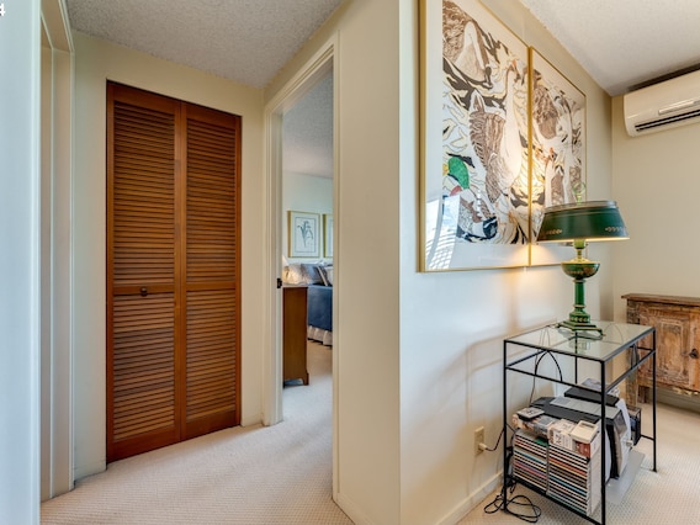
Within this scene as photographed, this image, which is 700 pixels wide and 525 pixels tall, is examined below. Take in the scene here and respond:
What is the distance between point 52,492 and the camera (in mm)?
1544

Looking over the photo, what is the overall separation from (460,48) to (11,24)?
4.95 ft

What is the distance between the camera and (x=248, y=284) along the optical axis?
2289 mm

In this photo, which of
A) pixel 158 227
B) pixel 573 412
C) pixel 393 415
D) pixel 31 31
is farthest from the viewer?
pixel 158 227

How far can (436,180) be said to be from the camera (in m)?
1.33

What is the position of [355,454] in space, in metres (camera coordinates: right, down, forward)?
(0.02, 0.84, 1.43)

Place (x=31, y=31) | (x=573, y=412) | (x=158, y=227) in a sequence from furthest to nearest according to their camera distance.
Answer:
(x=158, y=227), (x=573, y=412), (x=31, y=31)

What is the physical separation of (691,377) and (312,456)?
2.62 metres

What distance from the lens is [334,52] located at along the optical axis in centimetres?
156

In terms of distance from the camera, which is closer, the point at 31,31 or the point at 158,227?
the point at 31,31

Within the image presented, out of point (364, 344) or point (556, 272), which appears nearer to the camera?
point (364, 344)

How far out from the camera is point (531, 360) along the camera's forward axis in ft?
6.28

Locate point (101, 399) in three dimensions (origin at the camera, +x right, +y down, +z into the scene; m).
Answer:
(-1.36, 0.75, 1.75)

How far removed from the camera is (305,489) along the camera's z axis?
1.62 metres

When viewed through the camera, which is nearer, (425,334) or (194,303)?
(425,334)

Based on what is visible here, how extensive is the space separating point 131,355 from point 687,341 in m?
3.63

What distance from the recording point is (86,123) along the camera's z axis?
67.5 inches

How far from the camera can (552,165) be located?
2.07 metres

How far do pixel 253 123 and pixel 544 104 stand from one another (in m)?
1.88

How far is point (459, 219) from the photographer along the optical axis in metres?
1.43

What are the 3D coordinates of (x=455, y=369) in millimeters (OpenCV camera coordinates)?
(464, 471, 1446)

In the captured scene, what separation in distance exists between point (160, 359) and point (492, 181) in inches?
83.6

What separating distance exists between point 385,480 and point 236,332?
1389 mm
